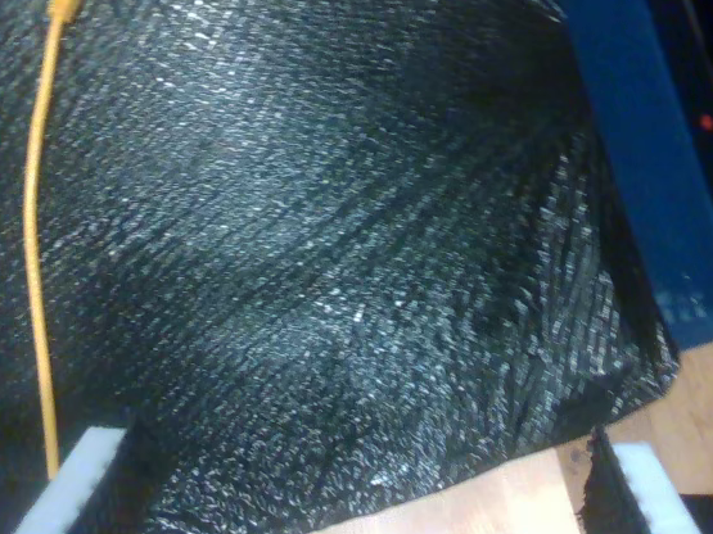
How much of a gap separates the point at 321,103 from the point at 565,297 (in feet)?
0.625

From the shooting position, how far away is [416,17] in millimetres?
485

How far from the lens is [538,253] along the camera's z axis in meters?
0.481

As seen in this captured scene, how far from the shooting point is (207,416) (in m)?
0.446

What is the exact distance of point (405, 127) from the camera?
0.478 m

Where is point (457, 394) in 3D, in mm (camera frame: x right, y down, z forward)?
(60, 76, 465)

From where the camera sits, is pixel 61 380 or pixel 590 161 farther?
pixel 590 161

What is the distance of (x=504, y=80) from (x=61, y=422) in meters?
0.330

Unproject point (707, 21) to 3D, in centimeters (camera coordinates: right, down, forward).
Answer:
(22.9, -16.1, 50.7)

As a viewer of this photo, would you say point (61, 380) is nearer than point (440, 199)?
Yes

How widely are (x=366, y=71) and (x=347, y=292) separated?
136mm

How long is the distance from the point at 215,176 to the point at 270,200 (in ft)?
0.114

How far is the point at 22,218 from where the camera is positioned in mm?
444

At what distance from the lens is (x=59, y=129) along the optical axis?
0.450m

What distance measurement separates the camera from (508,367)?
471mm

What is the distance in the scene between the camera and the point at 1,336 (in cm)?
43.7

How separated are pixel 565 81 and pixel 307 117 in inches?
6.58

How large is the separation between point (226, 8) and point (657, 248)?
0.303 metres

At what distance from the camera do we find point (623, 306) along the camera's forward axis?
484mm

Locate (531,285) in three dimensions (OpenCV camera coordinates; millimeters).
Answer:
(107, 11, 478)

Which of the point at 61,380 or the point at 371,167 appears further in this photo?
the point at 371,167
